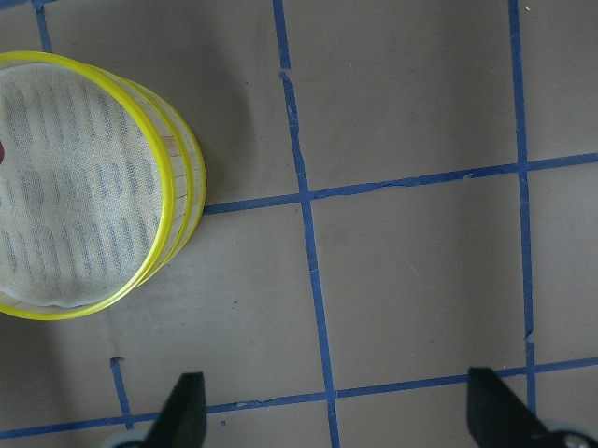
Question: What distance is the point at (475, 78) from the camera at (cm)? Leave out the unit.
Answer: 44.8

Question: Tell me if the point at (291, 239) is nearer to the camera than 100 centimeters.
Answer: yes

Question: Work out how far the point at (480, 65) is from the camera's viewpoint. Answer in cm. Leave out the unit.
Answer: 44.6

